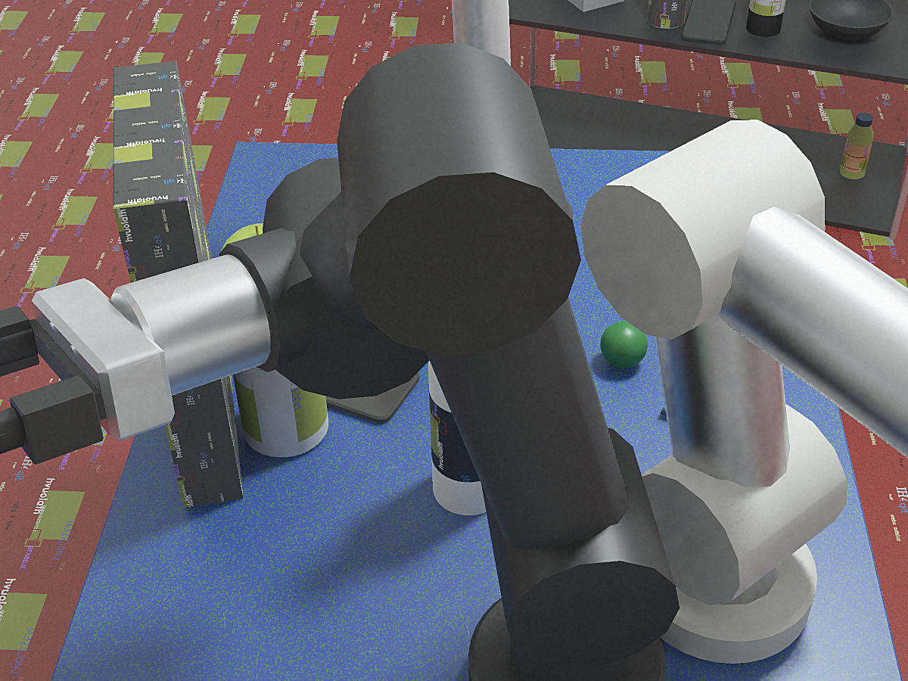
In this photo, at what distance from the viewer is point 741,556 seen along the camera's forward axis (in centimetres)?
83.6

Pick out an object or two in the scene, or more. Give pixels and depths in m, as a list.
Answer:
- box (166, 244): 0.868 m

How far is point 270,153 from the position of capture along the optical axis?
1432 mm

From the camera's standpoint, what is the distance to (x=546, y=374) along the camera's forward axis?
656 millimetres

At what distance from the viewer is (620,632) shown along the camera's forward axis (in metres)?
0.780

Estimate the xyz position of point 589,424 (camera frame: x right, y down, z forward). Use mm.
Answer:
(75, 46, 701)

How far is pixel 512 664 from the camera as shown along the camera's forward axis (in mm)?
879

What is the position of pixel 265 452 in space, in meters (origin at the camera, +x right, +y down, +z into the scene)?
(-0.159, 0.095, 1.076)

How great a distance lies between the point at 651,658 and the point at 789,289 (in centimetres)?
29.7

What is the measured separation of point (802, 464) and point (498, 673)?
0.254 m

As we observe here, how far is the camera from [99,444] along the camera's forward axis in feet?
6.384

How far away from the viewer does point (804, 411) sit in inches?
43.88

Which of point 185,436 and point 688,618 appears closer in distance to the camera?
point 688,618

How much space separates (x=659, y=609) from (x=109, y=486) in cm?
128.2

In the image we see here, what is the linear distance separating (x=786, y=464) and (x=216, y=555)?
1.463ft

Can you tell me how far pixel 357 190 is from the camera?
1.901 feet

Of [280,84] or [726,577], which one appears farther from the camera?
[280,84]

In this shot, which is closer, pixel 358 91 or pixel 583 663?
pixel 358 91
